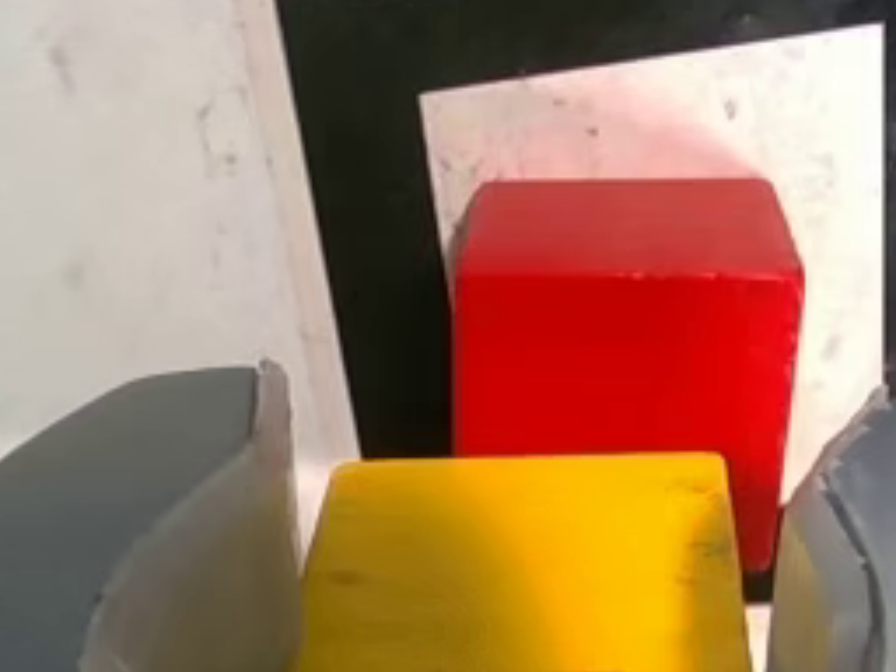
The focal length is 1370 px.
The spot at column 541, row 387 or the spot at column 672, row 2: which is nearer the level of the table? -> the spot at column 672, row 2
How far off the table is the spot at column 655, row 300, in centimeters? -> 4.0 cm
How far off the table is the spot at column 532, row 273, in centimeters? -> 4.0 cm
